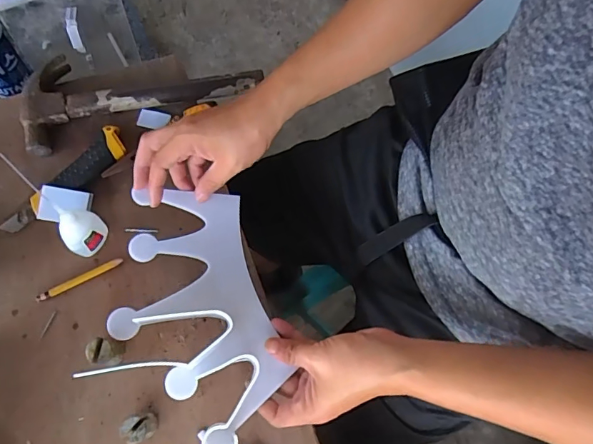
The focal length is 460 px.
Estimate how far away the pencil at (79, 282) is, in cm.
50.0
